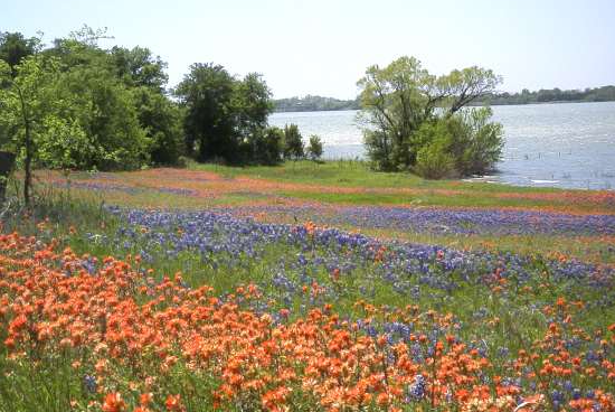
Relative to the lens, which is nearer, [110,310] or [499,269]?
[110,310]

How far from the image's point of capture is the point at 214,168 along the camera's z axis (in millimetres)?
68498

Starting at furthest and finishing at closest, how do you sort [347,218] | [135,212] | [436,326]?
[347,218] > [135,212] > [436,326]

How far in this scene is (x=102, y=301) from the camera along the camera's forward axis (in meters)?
5.43

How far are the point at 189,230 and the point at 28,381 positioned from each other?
8.24 m

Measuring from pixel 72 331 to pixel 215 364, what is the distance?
1048mm

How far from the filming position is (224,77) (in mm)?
79577

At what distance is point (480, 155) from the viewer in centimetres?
7399

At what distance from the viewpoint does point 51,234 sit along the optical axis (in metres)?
10.6

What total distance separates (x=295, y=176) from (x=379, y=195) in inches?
1125

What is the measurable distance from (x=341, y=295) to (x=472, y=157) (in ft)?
216

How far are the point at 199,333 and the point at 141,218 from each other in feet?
26.7

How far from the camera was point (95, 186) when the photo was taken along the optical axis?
2842 centimetres

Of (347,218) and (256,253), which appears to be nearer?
(256,253)

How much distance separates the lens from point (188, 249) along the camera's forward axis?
11.1m

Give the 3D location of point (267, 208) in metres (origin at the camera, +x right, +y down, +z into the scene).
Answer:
(-1.54, 0.11, 24.76)

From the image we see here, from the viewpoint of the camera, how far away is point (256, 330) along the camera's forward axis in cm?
518

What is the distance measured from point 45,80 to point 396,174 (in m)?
52.1

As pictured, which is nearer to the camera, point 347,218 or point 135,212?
point 135,212

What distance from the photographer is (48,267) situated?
730 centimetres

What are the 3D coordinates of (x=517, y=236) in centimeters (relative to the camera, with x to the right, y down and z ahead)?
(678, 100, 2075)

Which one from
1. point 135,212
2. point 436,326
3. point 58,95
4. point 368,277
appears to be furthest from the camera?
point 58,95

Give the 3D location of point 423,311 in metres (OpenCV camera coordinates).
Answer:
(1.81, 1.65, 10.01)
